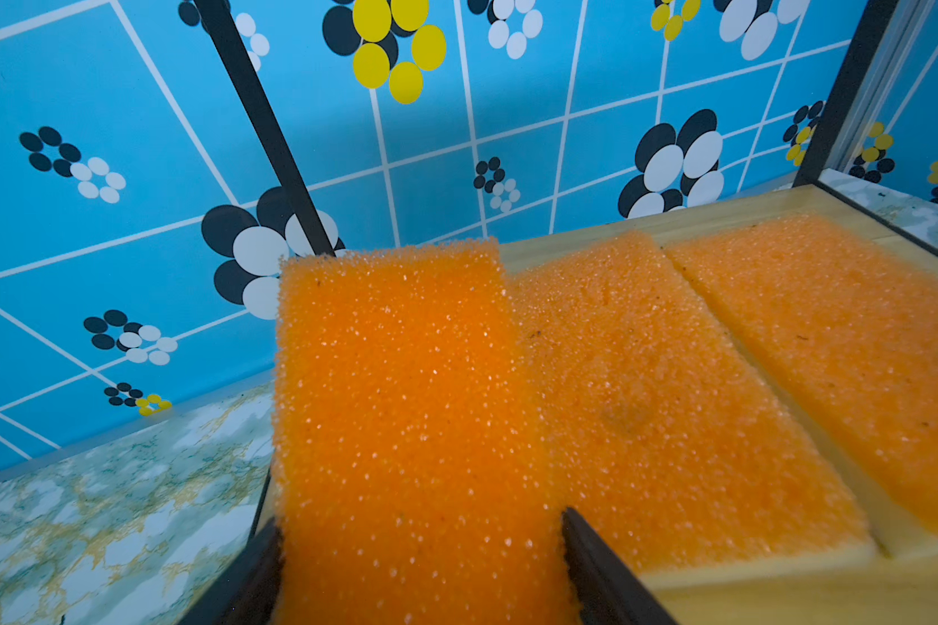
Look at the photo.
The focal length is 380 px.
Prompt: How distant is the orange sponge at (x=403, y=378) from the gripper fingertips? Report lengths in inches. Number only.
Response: 1.4

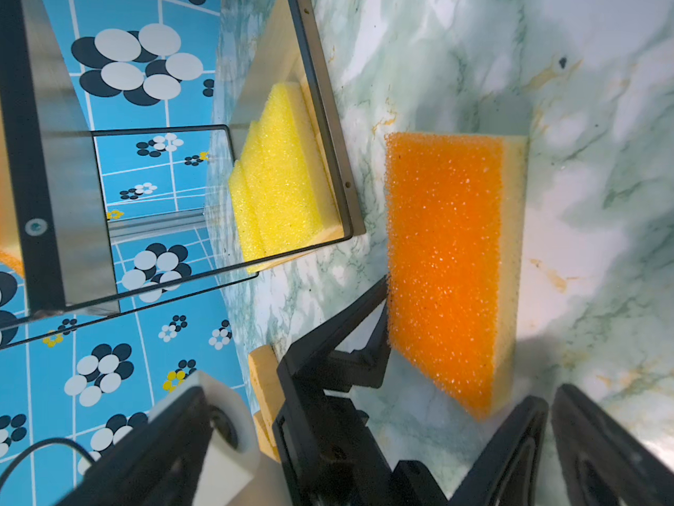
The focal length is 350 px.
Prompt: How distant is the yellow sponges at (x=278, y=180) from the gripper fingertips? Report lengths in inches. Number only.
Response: 8.8

